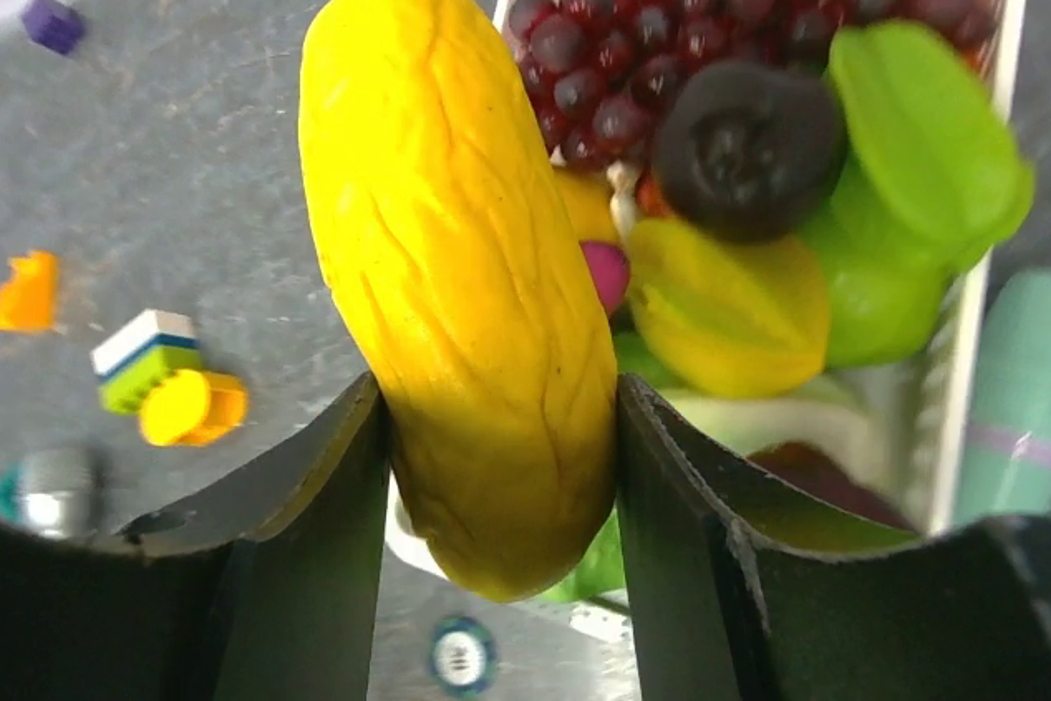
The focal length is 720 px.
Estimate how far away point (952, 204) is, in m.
0.21
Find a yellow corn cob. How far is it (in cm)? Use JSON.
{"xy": [468, 270], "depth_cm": 11.6}
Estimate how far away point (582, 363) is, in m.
0.12
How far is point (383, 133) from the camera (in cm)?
11.8
